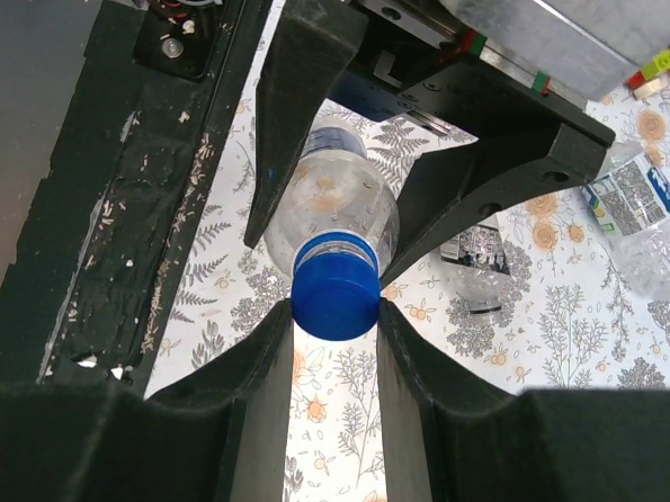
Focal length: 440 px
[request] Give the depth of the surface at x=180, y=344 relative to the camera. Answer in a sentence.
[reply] Its depth is about 400 millimetres.
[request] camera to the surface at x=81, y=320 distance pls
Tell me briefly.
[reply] Close to 392 millimetres.
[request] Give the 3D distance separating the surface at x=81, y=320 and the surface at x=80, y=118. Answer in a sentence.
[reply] That's roughly 187 millimetres.
